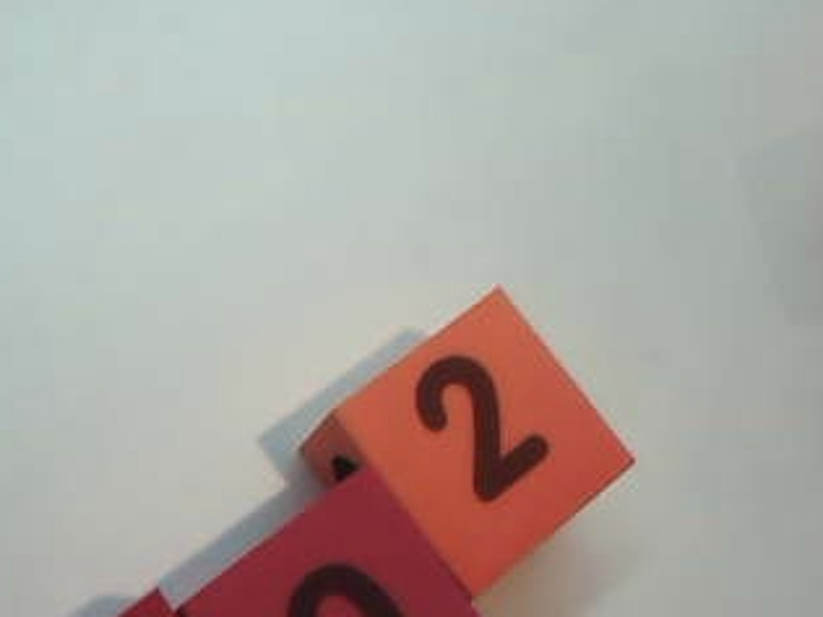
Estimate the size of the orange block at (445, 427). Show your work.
True size ≈ 4.8 cm
Opposite edges: (396, 364), (535, 542)
Size in pixels = √((535 - 396)² + (542 - 364)²) = 226 px
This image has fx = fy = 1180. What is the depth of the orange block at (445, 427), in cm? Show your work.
Distance = focal length × true size / size in pixels = 1180 × 4.8 / 226 = 25.1 cm
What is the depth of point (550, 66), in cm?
36.0
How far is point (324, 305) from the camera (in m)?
0.32
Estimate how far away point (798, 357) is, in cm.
33.6
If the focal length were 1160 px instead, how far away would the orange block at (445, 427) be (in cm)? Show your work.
Distance = focal length × true size / size in pixels = 1160 × 4.8 / 226 = 24.6 cm
